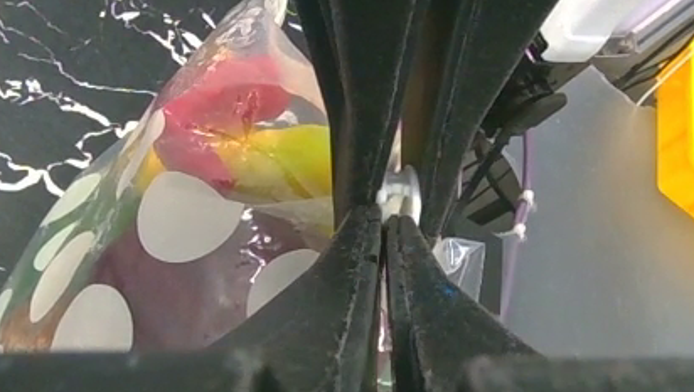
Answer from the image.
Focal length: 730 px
What depth would a depth sensor at the camera report for the surface at (211, 194)?
(A) 19.5cm (B) 34.4cm
A

Please determine how far apart the surface at (608, 76) and the surface at (688, 145) are.
(A) 69.2cm (B) 22.2cm (C) 12.6cm (D) 39.2cm
C

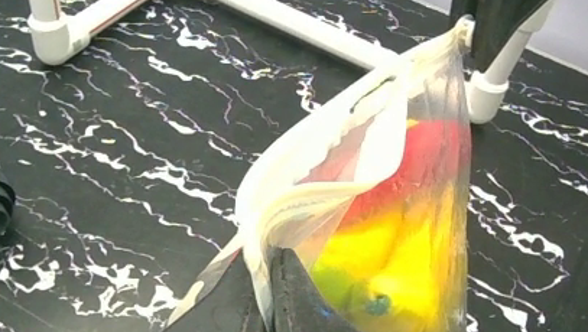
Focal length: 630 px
What depth would a depth sensor at the camera report for the surface at (478, 77)?
(A) 27.9cm (B) 57.5cm
B

Please determine how far apart the surface at (81, 295) and the surface at (122, 227) are.
(A) 9.8cm (B) 4.1cm (C) 6.4cm (D) 2.7cm
C

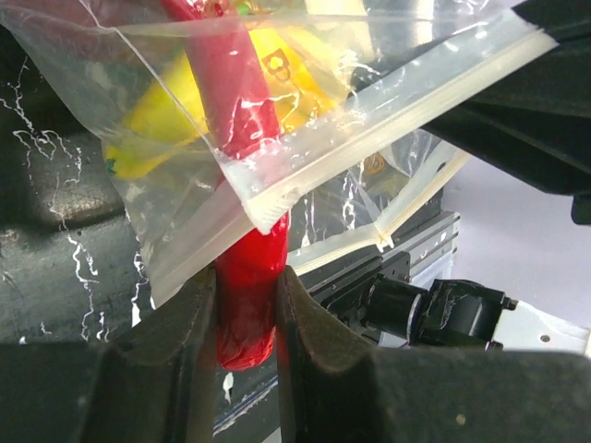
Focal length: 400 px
What depth would a depth sensor at the camera report for the surface at (470, 36)?
(A) 5.9cm (B) 9.8cm
B

Please determine how far apart the surface at (114, 298) and the surface at (331, 129) are.
(A) 19.5cm (B) 10.3cm
A

